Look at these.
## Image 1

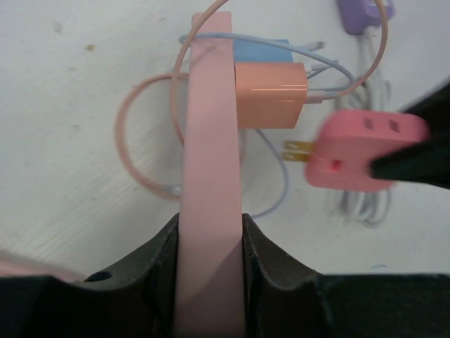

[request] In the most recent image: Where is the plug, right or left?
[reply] Right.
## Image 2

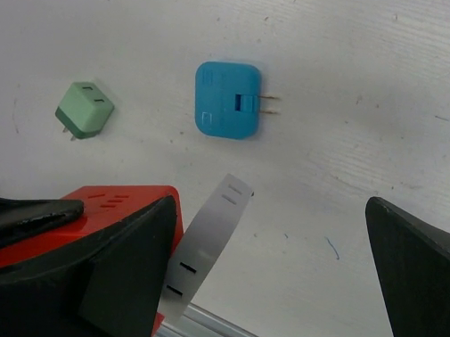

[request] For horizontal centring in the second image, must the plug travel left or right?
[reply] Right.
